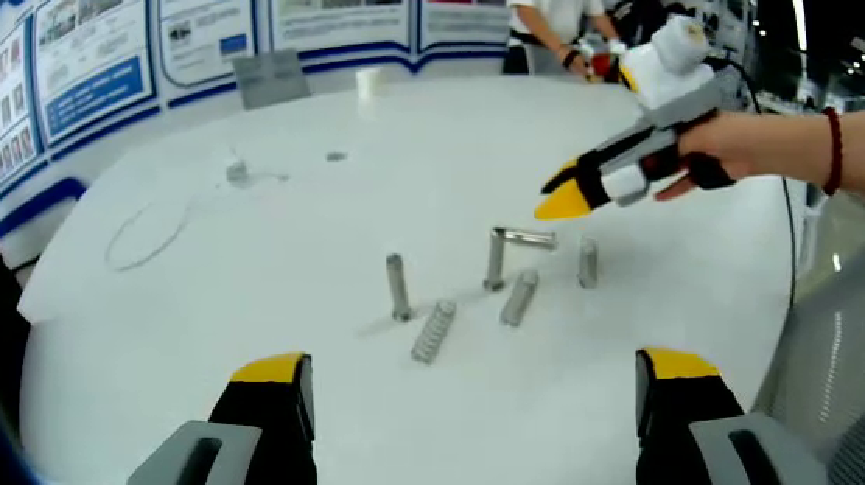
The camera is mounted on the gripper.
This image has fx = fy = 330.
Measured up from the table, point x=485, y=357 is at 0 cm.
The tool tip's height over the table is 9 cm.
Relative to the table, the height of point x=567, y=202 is 7 cm.
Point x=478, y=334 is 0 cm above the table.
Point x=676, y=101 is 17 cm above the table.
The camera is 20 cm above the table.
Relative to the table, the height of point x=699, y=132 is 15 cm.
